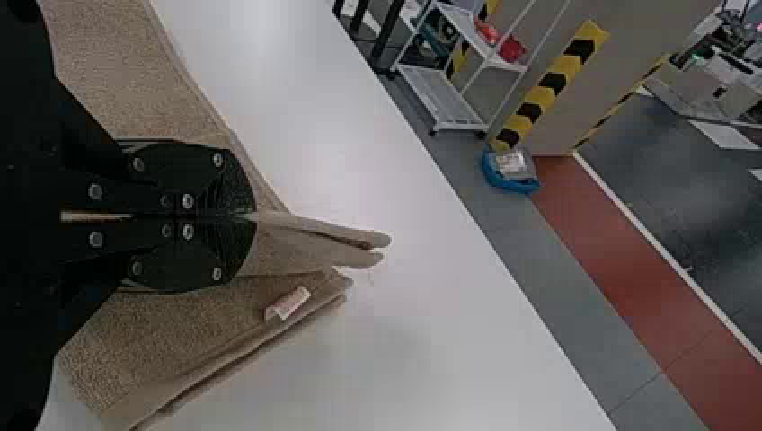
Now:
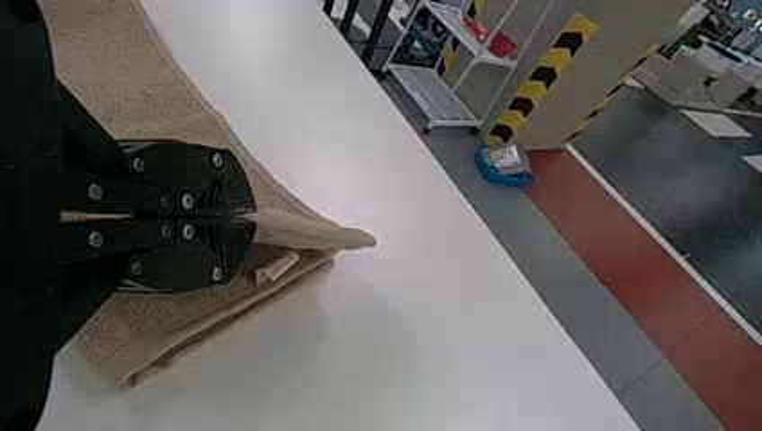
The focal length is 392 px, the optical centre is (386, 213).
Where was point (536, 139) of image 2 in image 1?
[543, 145]
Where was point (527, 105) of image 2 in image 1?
[535, 111]
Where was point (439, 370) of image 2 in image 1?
[435, 395]
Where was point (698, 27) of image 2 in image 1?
[710, 38]
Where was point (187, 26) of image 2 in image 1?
[196, 27]
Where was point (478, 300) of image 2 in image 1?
[478, 321]
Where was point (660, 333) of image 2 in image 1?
[659, 346]
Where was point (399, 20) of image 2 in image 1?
[410, 20]
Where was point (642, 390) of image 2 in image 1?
[638, 403]
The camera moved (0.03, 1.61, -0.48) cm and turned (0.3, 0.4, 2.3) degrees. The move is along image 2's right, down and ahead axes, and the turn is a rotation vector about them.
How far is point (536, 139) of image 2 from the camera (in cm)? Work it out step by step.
Match in image 1: (543, 145)
Lens distortion: small
Corrected for the turn = (543, 145) rotated by (-0.3, -0.4, -2.3) degrees = (537, 141)
Parallax in y = 141 − 139 = 2 px, too small to triangulate
Depth ≈ 248.2 cm
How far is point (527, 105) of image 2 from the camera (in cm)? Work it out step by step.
Match in image 1: (535, 111)
Lens distortion: small
Corrected for the turn = (535, 111) rotated by (-0.3, -0.4, -2.3) degrees = (528, 108)
Parallax in y = 108 − 105 = 3 px, too small to triangulate
Depth ≈ 213.7 cm
